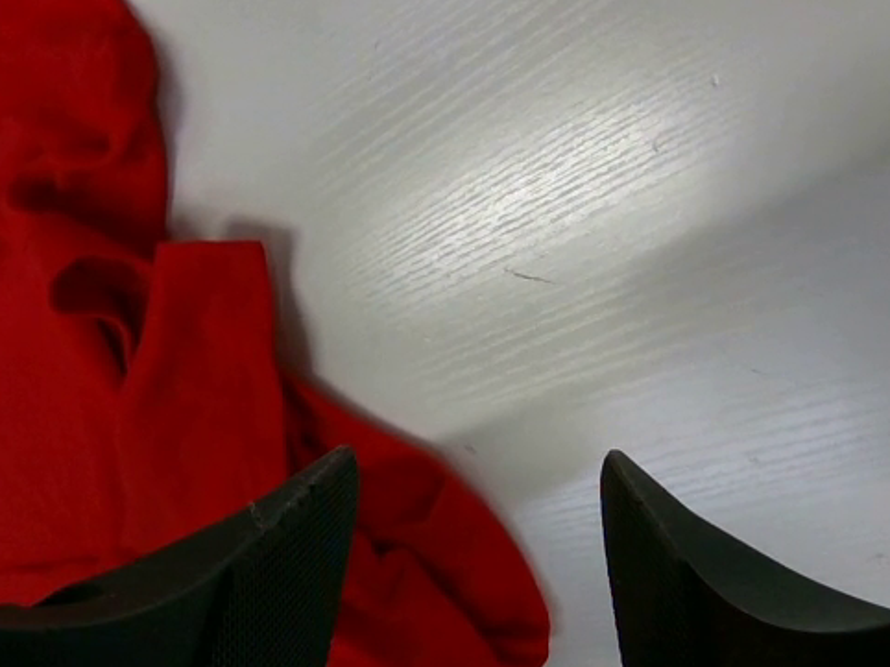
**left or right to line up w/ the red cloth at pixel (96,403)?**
left

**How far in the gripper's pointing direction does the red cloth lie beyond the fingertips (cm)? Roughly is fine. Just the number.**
11

